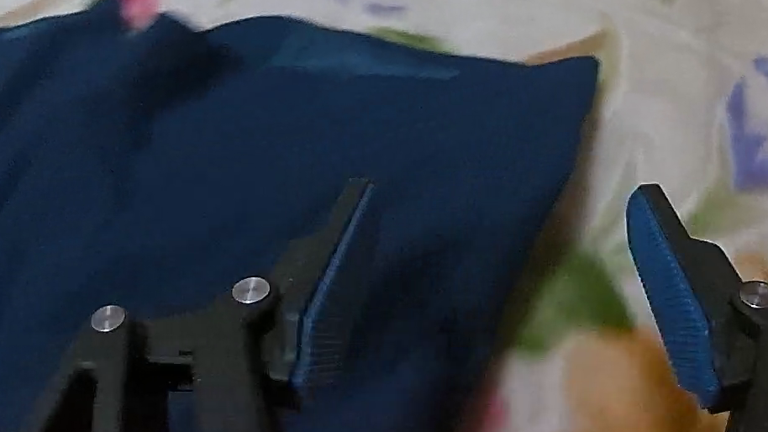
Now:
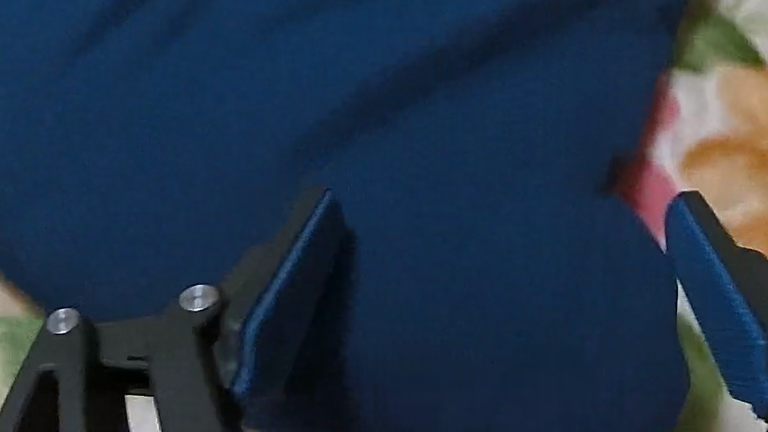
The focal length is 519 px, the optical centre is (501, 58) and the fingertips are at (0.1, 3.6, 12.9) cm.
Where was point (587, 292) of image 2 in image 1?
out of view
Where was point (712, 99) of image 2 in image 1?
[553, 392]
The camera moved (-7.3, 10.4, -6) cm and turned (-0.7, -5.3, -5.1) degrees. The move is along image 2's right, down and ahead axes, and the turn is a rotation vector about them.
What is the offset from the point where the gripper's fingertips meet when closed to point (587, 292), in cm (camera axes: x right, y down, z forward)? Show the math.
Match in image 1: out of view, so can't triangulate
Depth: about 13.8 cm
Right of the camera: about 2.5 cm
Down from the camera: about 6.8 cm
From the fingertips = (right, down, depth) - fingertips = (2.5, 6.8, 13.8) - (0.1, 3.6, 12.9) = (2.4, 3.2, 0.9) cm
Between the fingers? no
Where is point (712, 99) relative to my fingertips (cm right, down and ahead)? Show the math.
Match in image 1: (553, 392)
Lens distortion: too large to triangulate
Depth: about 22.3 cm
Right of the camera: about 9.6 cm
Down from the camera: about 1.9 cm
From the fingertips = (right, down, depth) - fingertips = (9.6, 1.9, 22.3) - (0.1, 3.6, 12.9) = (9.5, -1.7, 9.4) cm
Between the fingers? no
